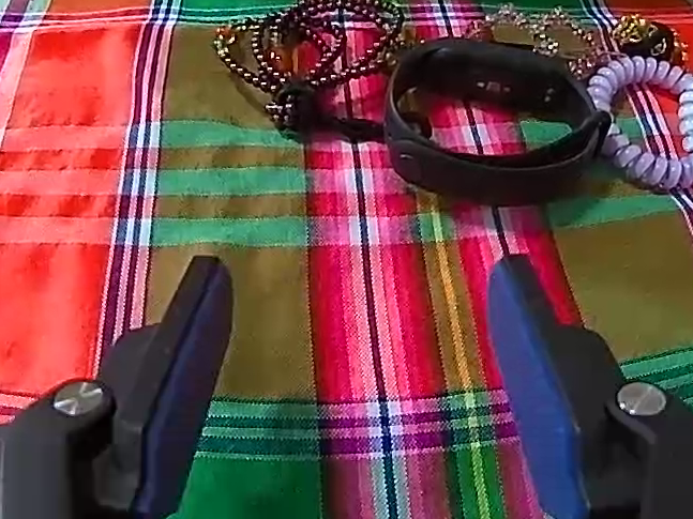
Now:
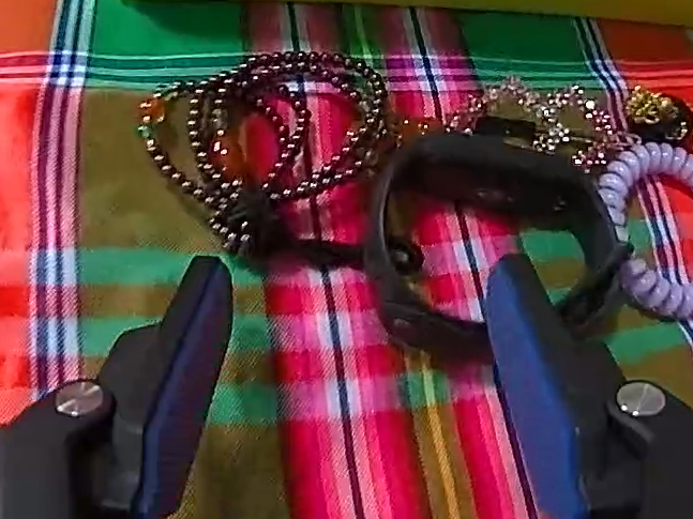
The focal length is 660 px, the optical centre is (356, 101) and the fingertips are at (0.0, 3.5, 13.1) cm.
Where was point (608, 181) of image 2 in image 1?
[596, 81]
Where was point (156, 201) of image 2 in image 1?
[224, 95]
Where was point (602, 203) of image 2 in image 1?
[587, 94]
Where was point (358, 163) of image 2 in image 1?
[380, 61]
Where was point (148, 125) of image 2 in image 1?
[222, 42]
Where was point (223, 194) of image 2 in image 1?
[275, 80]
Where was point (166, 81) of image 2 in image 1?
[237, 20]
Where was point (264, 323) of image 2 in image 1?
[302, 173]
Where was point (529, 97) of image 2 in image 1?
[521, 18]
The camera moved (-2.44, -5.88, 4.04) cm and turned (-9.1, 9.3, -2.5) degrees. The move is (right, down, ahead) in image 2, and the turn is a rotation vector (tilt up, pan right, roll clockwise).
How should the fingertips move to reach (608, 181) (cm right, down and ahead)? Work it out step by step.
Match in image 1: (596, 81)
Lens distortion: noticeable, but triangulation still works here
Without the rotation = (596, 81) rotated by (9.1, -9.3, 2.5) degrees = (486, -14)
Shift in y = -14 − 181 = -195 px
Pixels from centre = -14 − 101 = -115 px
Depth = (focal length × move down − pixels from centre × move ahead) ÷ shift = (660 × (-5.88) − (-115) × 4.04) ÷ (-195) = (-3880.8 − (-464.6)) ÷ (-195) = -3416.2 ÷ (-195) = 17.5 cm
Right of the camera ≈ 7.1 cm
Down from the camera ≈ 2.3 cm
Offset = (right, down, depth) − fingertips = (7.1, 2.3, 17.5) − (0.0, 3.5, 13.1) = (7.1, -1.2, 4.4) cm
Is that point where the fingertips would close? no
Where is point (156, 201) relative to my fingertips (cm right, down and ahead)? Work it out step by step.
Match in image 1: (224, 95)
Lens distortion: small
Without the rotation = (224, 95) rotated by (9.1, -9.3, 2.5) degrees = (107, -23)
Shift in y = -23 − 201 = -224 px
Pixels from centre = -23 − 101 = -124 px
Depth = (focal length × move down − pixels from centre × move ahead) ÷ shift = (660 × (-5.88) − (-124) × 4.04) ÷ (-224) = (-3880.8 − (-500.96)) ÷ (-224) = -3379.84 ÷ (-224) = 15.1 cm
Right of the camera ≈ -4.8 cm
Down from the camera ≈ 2.4 cm
Offset = (right, down, depth) − fingertips = (-4.8, 2.4, 15.1) − (0.0, 3.5, 13.1) = (-4.8, -1.1, 2.0) cm
Is that point where the fingertips would close? no
